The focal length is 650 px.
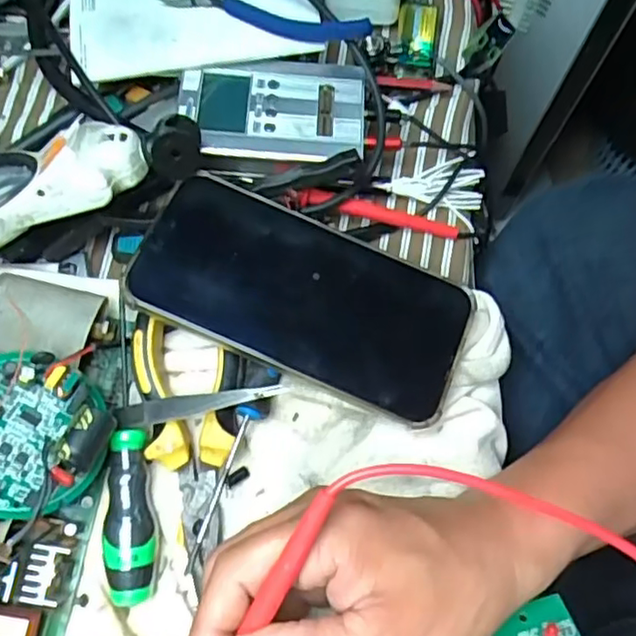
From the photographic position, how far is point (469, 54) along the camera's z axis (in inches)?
16.23

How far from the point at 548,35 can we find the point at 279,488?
0.59m

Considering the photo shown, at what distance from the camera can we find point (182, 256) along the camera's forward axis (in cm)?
31.3

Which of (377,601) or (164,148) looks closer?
(377,601)

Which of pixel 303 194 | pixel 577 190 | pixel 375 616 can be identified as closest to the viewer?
pixel 375 616

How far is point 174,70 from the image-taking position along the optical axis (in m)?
0.36

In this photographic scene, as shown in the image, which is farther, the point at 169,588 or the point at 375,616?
the point at 169,588

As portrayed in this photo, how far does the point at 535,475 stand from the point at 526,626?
63 mm

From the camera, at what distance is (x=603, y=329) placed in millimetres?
382

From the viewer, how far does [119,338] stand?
322 millimetres

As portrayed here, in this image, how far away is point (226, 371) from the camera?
1.035ft

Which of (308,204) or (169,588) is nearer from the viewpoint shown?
(169,588)

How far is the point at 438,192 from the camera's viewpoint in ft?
1.24

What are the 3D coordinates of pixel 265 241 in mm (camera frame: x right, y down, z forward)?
(-26, -38, 322)

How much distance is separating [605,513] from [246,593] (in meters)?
0.16

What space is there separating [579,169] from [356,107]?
34.33 inches

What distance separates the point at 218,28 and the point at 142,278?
15.4cm

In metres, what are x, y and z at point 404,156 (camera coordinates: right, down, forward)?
(0.052, -0.098, 0.393)

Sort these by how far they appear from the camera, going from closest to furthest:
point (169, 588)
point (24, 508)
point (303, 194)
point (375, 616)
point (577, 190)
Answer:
point (375, 616), point (24, 508), point (169, 588), point (303, 194), point (577, 190)

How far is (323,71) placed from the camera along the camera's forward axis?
36.8 cm

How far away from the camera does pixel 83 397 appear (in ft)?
0.98

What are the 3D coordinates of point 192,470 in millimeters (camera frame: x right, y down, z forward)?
(-60, 73, 311)

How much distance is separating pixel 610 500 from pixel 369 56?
0.28 metres
